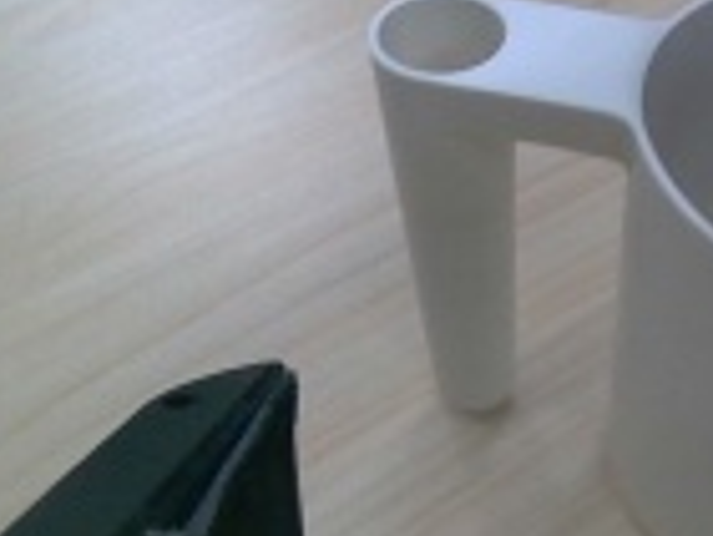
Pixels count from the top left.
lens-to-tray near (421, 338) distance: Not found.
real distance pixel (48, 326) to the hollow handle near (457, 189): 12.5 cm.
